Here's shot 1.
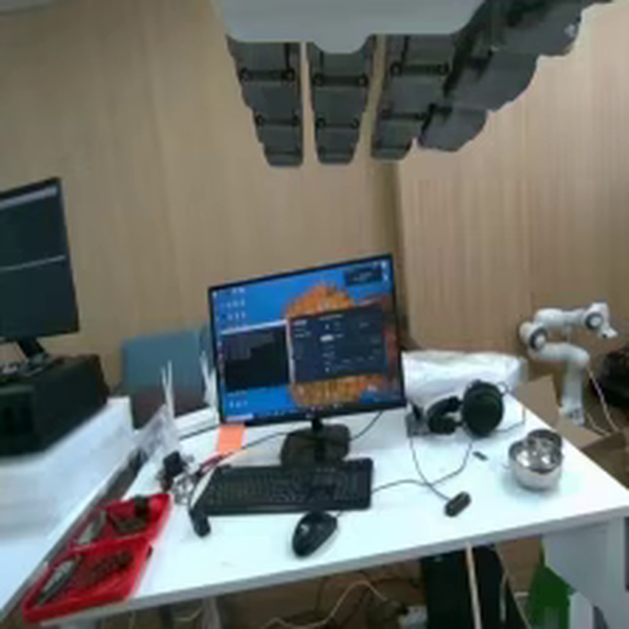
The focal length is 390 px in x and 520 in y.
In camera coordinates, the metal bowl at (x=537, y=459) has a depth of 83 cm.
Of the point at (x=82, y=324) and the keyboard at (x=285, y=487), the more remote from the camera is the point at (x=82, y=324).
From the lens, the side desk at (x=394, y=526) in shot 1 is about 79 cm away.
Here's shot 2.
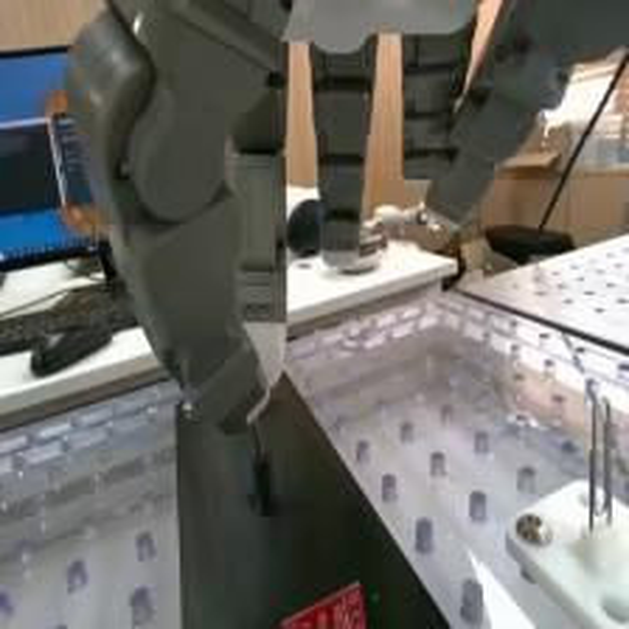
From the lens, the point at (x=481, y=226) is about 288 cm away.
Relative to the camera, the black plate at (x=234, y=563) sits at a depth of 13 cm.
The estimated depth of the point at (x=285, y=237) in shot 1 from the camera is 264 cm.
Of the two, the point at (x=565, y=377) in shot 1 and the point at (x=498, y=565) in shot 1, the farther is the point at (x=565, y=377) in shot 1.
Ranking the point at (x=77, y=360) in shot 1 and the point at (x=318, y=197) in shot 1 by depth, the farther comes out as the point at (x=318, y=197) in shot 1.
